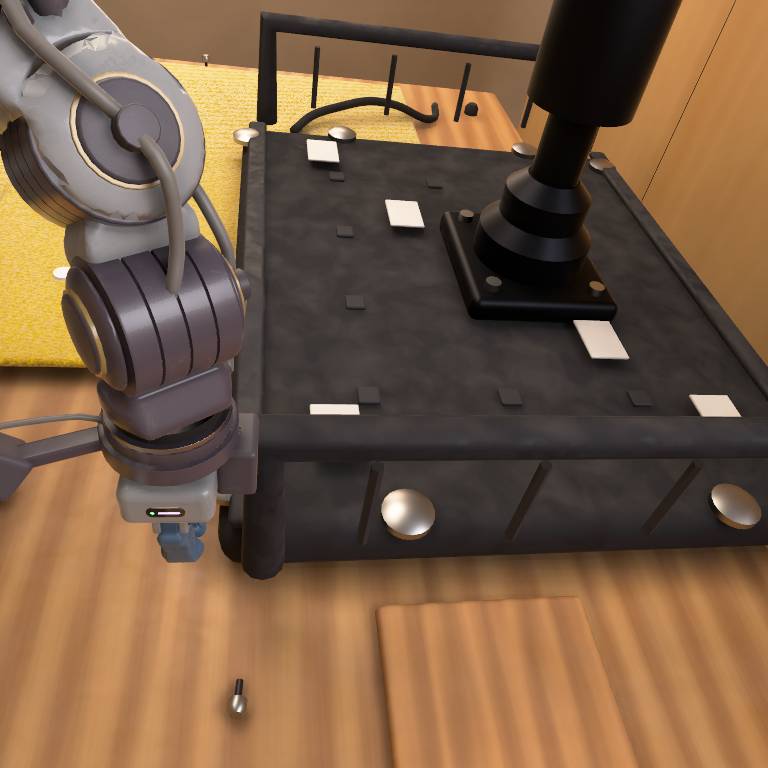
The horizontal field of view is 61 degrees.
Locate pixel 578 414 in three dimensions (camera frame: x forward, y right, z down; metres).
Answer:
(0.724, 0.218, 0.034)

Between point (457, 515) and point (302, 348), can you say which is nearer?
point (457, 515)

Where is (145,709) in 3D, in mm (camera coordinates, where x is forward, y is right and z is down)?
(505, -186, 254)

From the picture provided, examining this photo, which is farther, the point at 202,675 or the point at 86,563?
the point at 86,563

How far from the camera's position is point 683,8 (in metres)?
1.220

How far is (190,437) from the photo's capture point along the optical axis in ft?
1.019

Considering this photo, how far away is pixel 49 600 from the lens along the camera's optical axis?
1.817 ft

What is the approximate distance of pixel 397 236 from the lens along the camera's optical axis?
932 mm

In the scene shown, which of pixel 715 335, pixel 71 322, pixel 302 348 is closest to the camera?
pixel 71 322

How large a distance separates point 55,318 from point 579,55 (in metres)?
0.645

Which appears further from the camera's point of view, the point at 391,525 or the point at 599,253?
the point at 599,253

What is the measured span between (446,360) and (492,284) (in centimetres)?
12.2

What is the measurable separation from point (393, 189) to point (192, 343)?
2.690ft

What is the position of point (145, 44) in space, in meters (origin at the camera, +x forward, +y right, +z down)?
(2.352, -0.868, -1.236)

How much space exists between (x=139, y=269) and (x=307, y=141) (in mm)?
885

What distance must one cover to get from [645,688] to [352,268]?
0.580 meters

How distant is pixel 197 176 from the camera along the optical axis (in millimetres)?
256

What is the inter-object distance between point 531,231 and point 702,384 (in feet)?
0.924

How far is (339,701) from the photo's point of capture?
0.530 metres

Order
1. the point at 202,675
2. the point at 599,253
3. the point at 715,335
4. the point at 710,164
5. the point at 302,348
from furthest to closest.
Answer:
1. the point at 710,164
2. the point at 599,253
3. the point at 715,335
4. the point at 302,348
5. the point at 202,675

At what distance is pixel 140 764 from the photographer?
18.84 inches

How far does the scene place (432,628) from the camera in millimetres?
572

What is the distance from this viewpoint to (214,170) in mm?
1053
